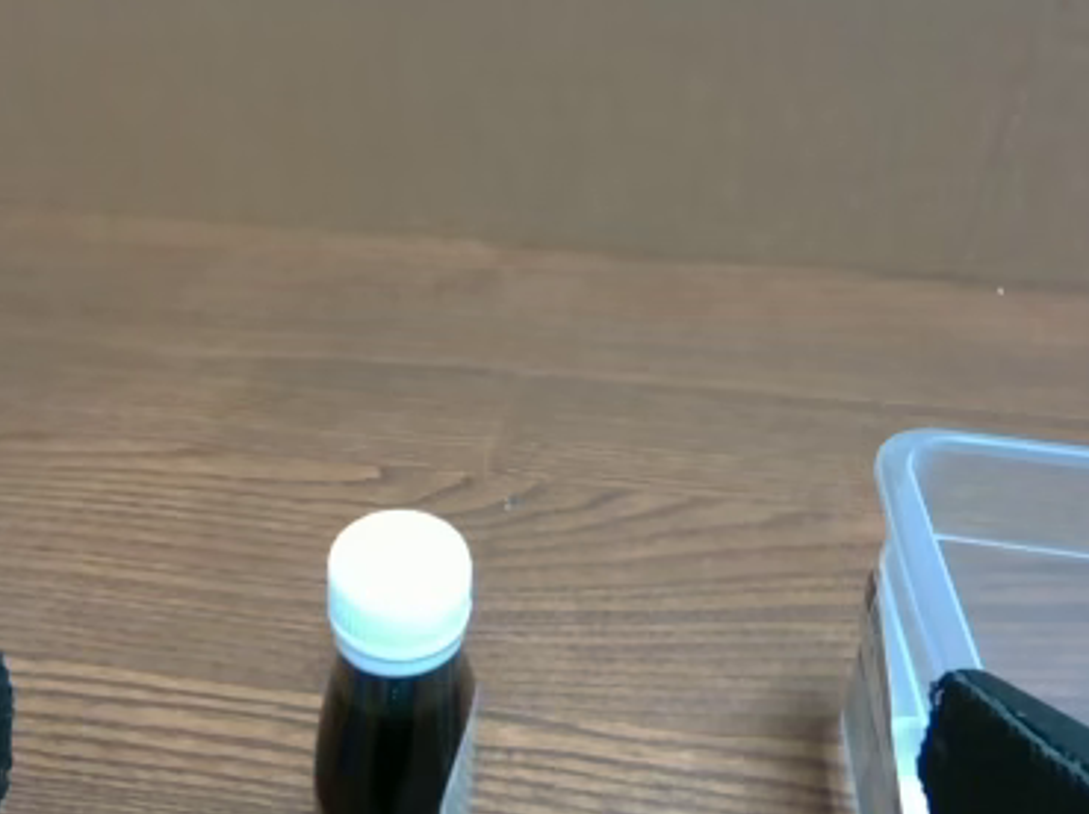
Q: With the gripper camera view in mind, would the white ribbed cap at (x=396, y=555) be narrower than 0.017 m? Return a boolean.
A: False
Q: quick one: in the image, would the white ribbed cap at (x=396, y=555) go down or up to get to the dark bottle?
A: down
